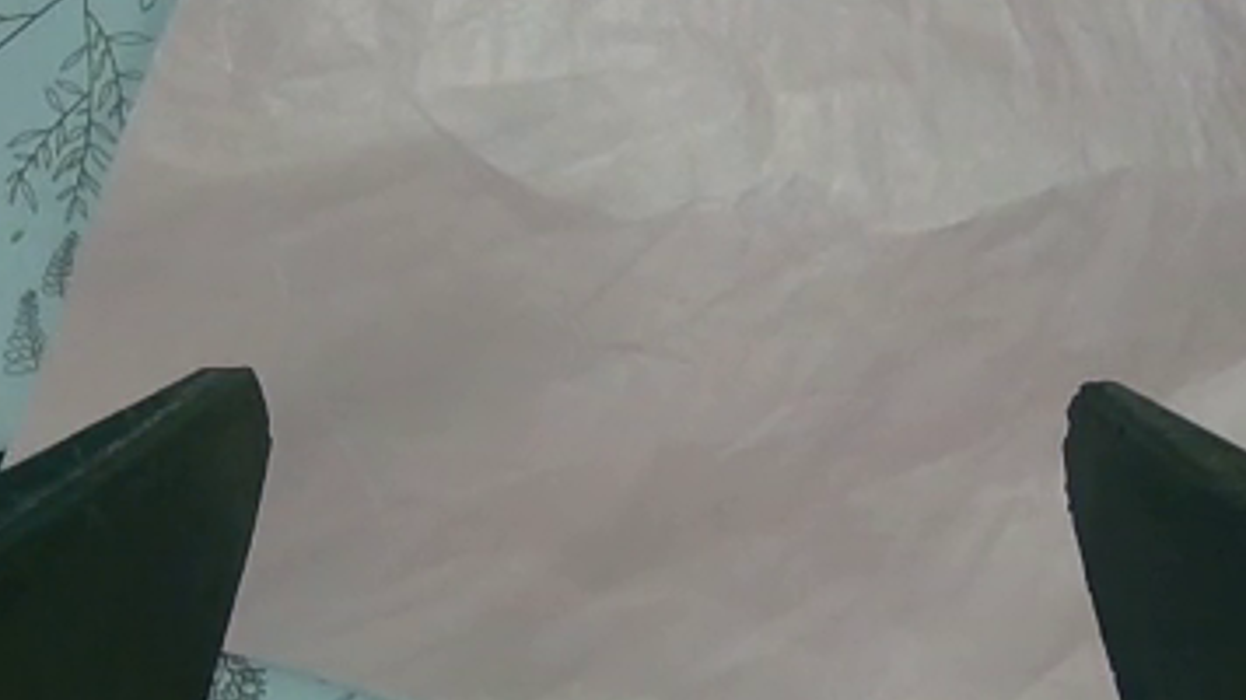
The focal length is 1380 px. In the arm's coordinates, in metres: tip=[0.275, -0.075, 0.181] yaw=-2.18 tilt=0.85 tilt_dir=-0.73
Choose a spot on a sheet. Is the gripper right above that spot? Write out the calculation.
Sheet: at (726, 68)
Spot straight below the gripper: (570, 293)
Error right in the image ≈ 0.035 m
Error up in the image ≈ 0.050 m
Image right, in the arm's axes = (cos(yaw), sin(yaw)) = (cos(-2.18), sin(-2.18)) = (-0.572, -0.820)
Image up, in the arm's axes = (-sin(yaw), cos(yaw)) = (0.820, -0.572)
Move = error right × image right + error up × image up = 0.035 × (-0.572, -0.820) + 0.050 × (0.820, -0.572) = (0.021, -0.057) m
Target = tip + move = (0.275, -0.075) + (0.021, -0.057) = (0.296, -0.132) m
Length of the move = √(0.021² + (-0.057)²) = 0.061 m
Lined up (within 0.02 m)? 0.061 ≥ 0.02, so no
